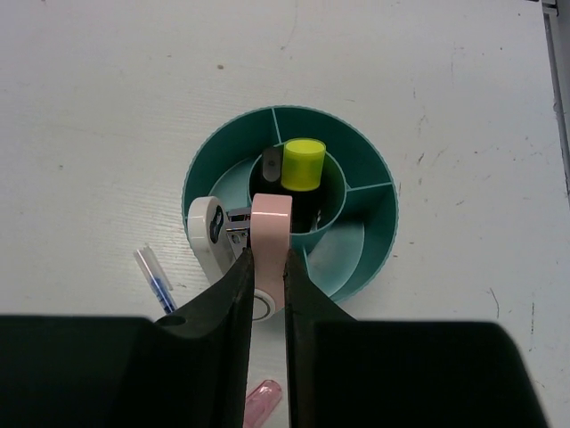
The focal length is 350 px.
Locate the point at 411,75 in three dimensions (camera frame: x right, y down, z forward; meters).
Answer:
(0.144, -0.164, 0.395)

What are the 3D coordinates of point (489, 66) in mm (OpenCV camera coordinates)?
(243, -181, 410)

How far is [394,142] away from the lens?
1.207 ft

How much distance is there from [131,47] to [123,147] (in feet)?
0.390

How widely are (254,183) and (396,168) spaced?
0.652 ft

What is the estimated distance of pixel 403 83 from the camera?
39.1cm

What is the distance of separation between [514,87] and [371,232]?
281mm

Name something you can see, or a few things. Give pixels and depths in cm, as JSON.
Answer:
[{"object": "teal tub", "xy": [364, 168], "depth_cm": 27.5}]

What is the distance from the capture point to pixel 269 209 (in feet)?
0.453

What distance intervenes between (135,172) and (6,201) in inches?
4.53

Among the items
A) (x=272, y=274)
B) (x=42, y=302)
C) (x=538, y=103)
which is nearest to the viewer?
(x=272, y=274)

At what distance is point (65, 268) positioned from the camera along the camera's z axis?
11.85 inches

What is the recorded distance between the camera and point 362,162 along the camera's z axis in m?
0.274

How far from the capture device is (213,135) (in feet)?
0.809

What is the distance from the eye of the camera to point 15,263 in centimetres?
29.8

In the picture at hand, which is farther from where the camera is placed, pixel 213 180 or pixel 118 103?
pixel 118 103

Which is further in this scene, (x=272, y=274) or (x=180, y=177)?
(x=180, y=177)

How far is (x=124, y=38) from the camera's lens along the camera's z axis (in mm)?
373
